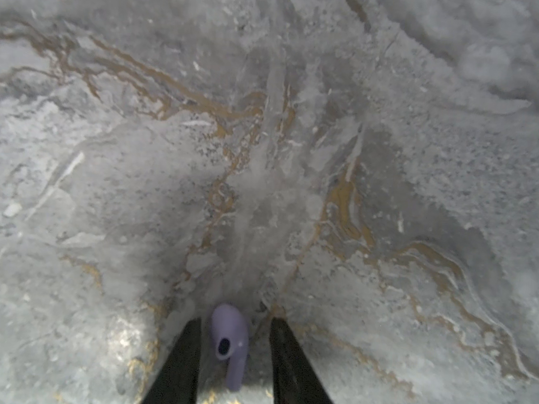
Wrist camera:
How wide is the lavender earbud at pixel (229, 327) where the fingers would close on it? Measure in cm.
1.3cm
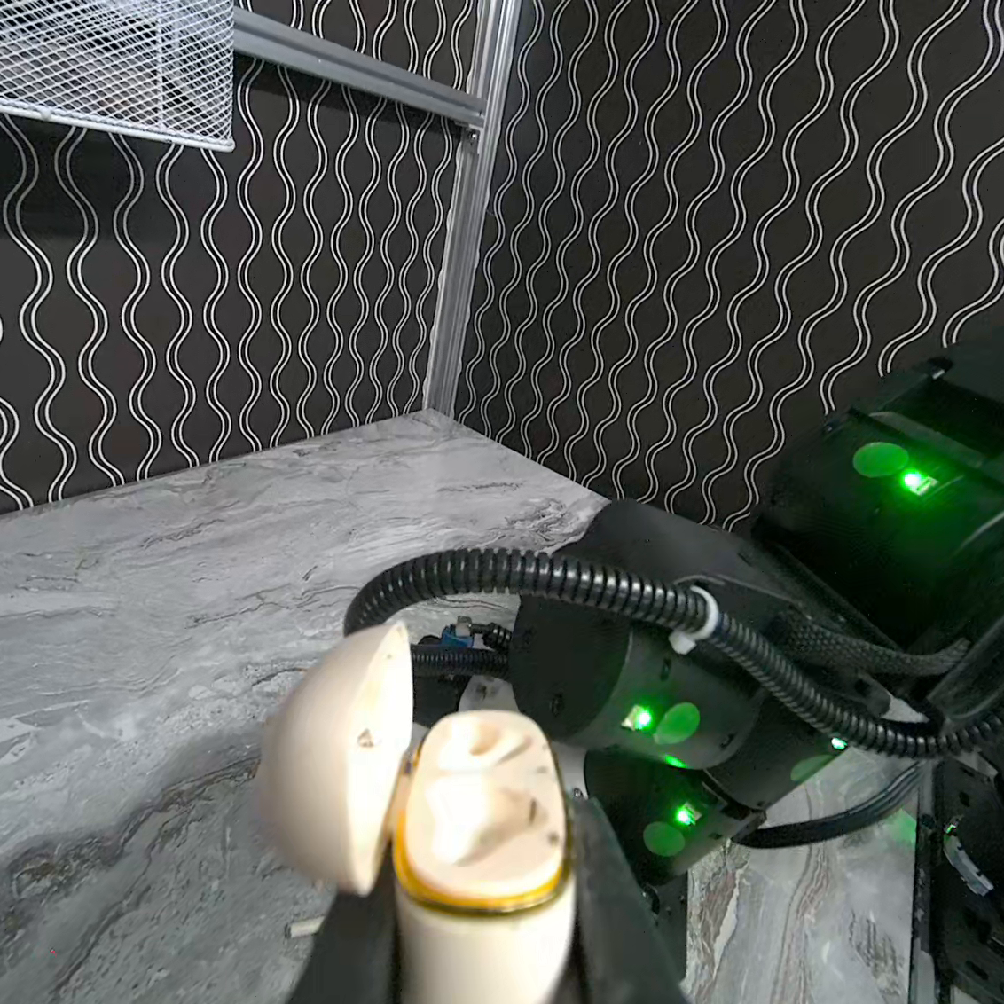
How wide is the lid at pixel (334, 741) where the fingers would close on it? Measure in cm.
1.8cm
